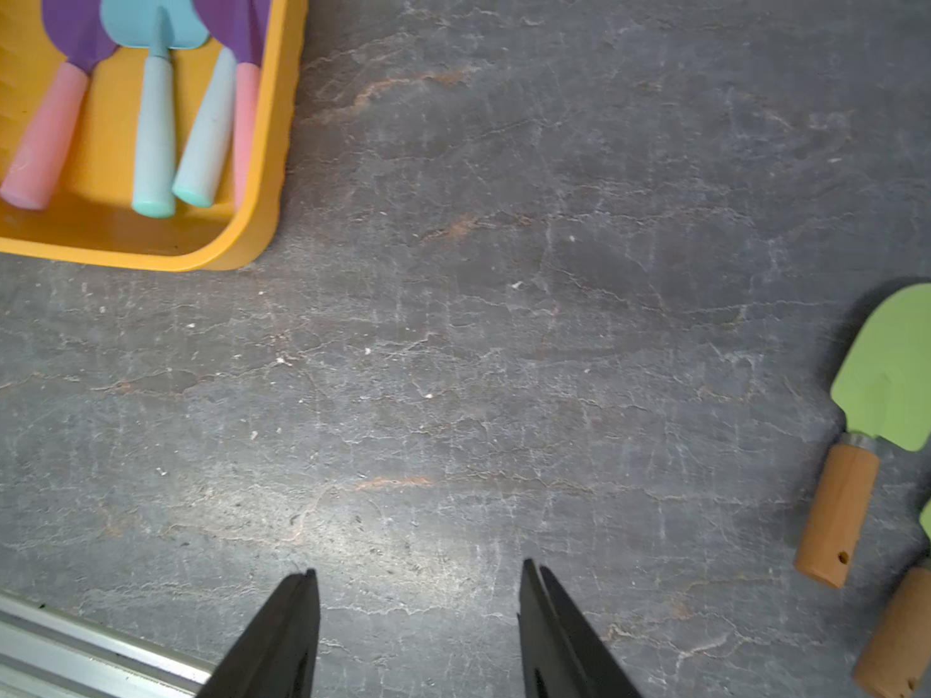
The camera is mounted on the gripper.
quick check: the purple-bladed shovel at (x=77, y=35) left or right of the tool tip
Answer: Left
Please report the distance between the lens and the purple-bladed shovel at (x=77, y=35). Use inches.
Answer: Approx. 12.1 inches
Measure how far the purple-bladed shovel at (x=77, y=35) sits above or below the gripper's centerline in the wrist view. Use inches.
Answer: Up: 6.0 inches
